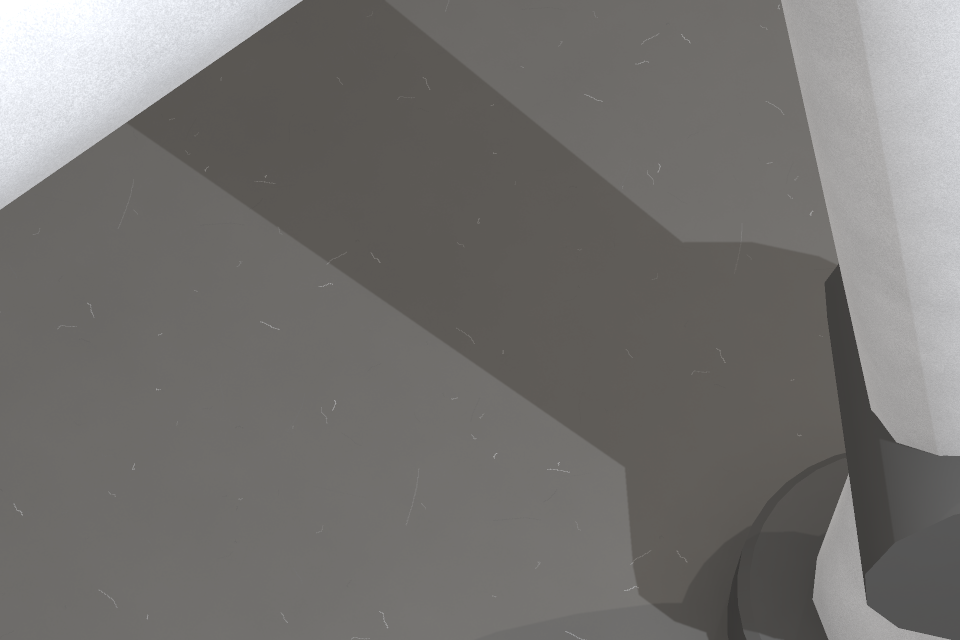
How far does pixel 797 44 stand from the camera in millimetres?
606

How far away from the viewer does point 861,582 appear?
0.845 meters

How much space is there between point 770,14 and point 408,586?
32.7 cm

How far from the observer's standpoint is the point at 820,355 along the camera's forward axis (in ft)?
3.274

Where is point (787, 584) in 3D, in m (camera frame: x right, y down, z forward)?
(0.113, 0.097, 0.902)

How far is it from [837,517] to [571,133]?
0.836 ft

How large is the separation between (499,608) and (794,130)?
264mm

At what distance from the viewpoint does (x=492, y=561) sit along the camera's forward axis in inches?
37.00

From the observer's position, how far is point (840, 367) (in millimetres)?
798

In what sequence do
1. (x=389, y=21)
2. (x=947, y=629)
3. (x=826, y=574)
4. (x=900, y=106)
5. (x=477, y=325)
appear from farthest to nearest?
(x=389, y=21) > (x=477, y=325) > (x=826, y=574) > (x=947, y=629) > (x=900, y=106)

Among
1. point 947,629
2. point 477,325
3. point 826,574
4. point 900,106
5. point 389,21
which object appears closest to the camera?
point 900,106

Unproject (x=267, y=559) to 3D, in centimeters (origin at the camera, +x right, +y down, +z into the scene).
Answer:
(-8.1, 9.1, 93.5)

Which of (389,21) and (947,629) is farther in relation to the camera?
(389,21)

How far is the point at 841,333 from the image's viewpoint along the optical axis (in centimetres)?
80.1

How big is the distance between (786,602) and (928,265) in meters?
0.277

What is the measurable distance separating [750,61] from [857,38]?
1.672ft

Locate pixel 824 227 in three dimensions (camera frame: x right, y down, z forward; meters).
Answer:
(0.145, -0.039, 1.032)

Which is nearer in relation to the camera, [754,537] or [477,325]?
[754,537]

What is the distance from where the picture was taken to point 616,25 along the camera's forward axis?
108.5cm

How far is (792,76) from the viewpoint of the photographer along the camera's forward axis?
1.075 meters

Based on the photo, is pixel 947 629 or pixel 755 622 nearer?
pixel 947 629

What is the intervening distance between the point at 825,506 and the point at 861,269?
0.263 metres

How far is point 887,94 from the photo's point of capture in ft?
1.921
